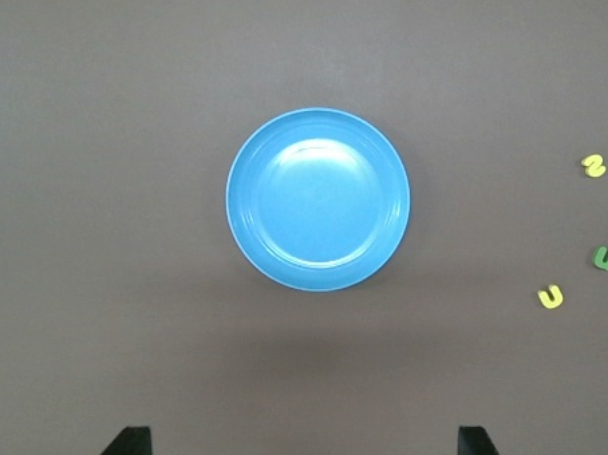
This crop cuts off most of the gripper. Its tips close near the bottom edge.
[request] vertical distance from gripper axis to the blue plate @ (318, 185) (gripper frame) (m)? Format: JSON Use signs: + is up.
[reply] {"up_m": 0.088}
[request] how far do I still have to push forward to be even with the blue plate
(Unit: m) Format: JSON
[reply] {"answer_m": 0.418}
